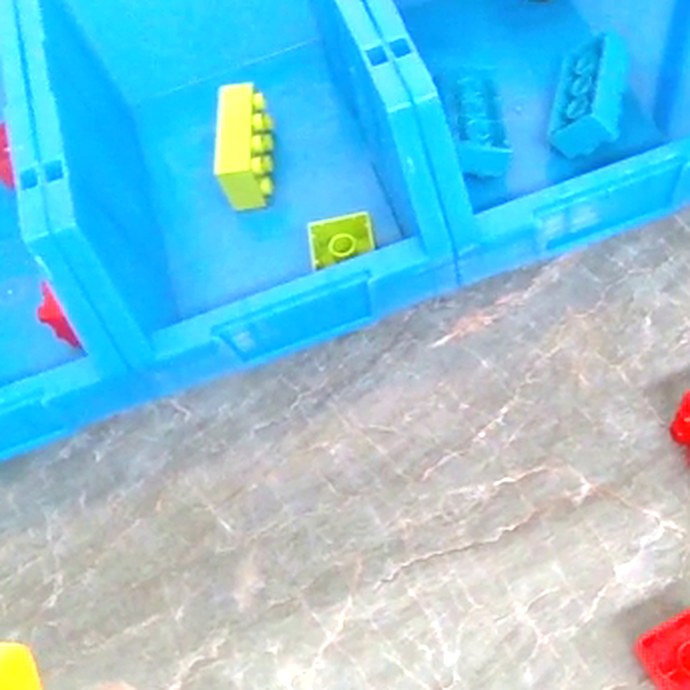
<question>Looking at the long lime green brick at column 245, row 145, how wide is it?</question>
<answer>3.3cm</answer>
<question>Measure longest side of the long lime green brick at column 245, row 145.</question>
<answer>7.2cm</answer>
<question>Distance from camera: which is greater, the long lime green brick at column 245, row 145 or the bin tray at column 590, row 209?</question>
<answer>the long lime green brick</answer>
